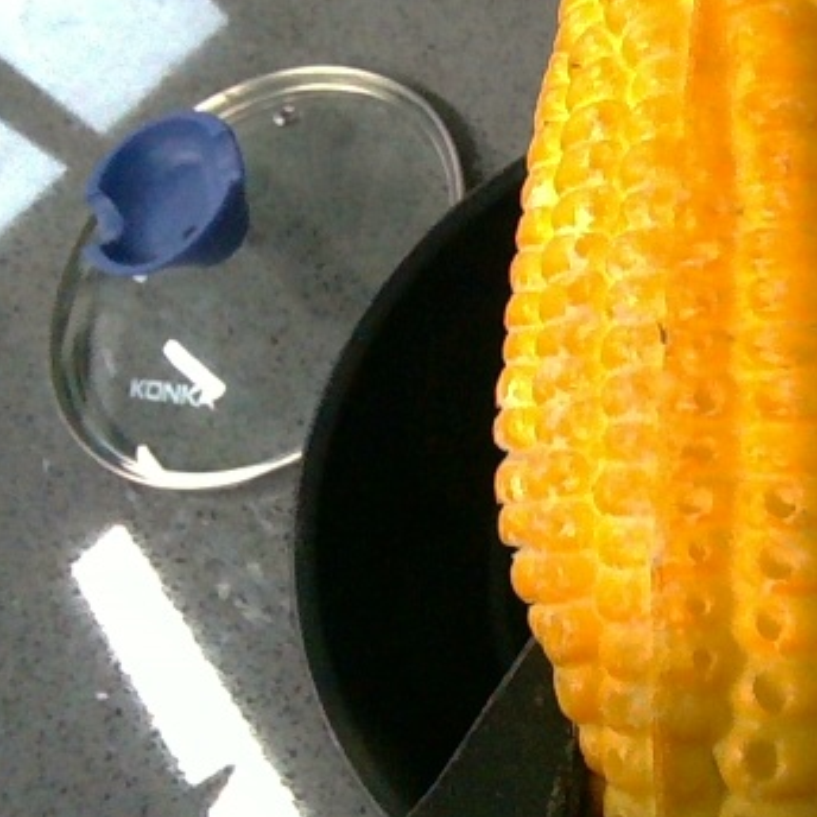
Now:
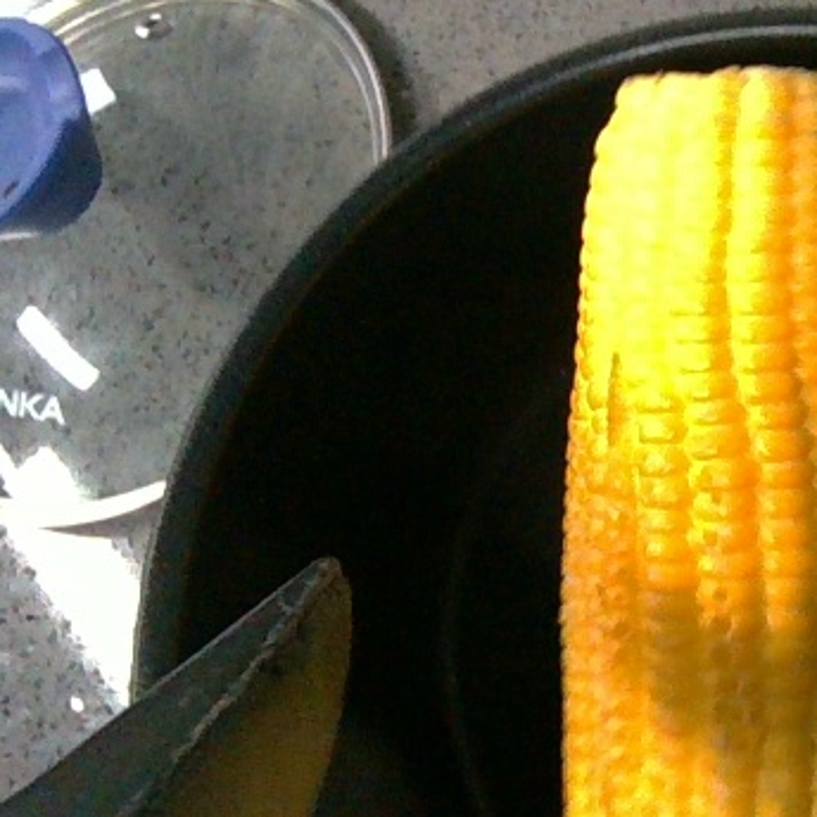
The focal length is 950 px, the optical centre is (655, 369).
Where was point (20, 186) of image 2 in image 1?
[197, 229]
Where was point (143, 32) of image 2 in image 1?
[280, 120]
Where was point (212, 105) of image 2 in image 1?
[327, 175]
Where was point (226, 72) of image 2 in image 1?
[339, 150]
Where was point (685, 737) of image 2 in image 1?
moved
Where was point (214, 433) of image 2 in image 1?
[346, 375]
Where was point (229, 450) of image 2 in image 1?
[355, 387]
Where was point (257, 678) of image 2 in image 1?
on the gripper
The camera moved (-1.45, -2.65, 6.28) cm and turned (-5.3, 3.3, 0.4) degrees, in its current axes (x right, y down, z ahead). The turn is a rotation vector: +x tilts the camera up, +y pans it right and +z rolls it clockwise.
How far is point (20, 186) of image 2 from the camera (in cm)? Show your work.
Same point in image 1: (197, 229)
Lens distortion: too large to triangulate
Depth ≈ 20.6 cm
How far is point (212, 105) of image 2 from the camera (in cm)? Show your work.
Same point in image 1: (327, 175)
Lens distortion: small
Corrected for the turn = (327, 175) rotated by (5.3, -3.3, -0.4) degrees = (254, 79)
Shift in x = 254 - 212 = 42 px
Pixels from centre = 254 - 655 = -401 px
Depth = (focal length · move right - pixels from centre · move ahead) / shift = (950 · (-1.45) - (-401) · 6.28) / 42 = (-1377.5 - (-2518.28)) / 42 = 1140.78 / 42 = 27.2 cm
